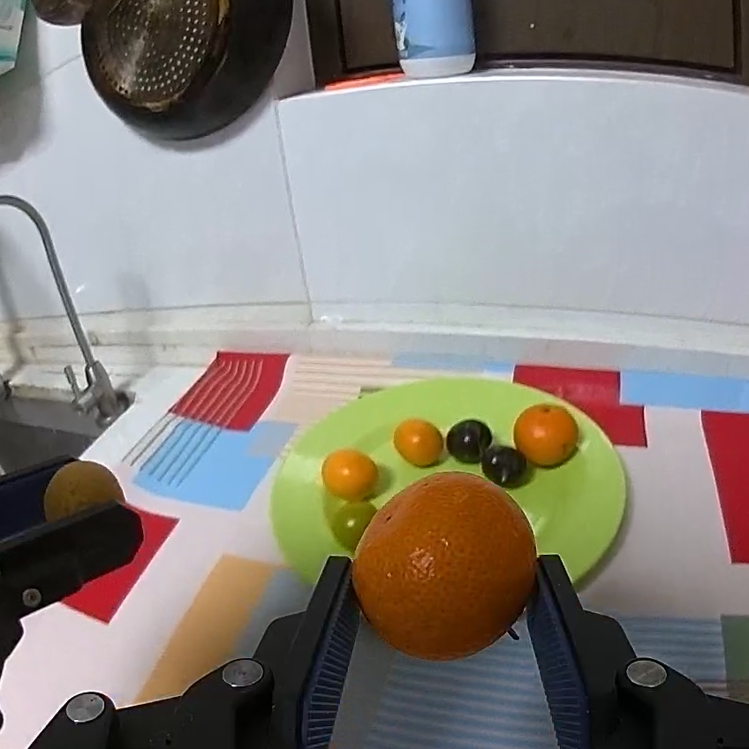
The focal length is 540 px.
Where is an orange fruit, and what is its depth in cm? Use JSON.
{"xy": [446, 559], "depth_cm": 9.6}
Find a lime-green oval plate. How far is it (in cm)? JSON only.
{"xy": [574, 503], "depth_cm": 31.5}
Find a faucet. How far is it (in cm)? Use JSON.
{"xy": [98, 396], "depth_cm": 47.0}
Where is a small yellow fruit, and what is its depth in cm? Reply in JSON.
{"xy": [79, 487], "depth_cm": 12.1}
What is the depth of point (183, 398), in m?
0.45
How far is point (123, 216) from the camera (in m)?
0.46
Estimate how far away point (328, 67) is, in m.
0.40
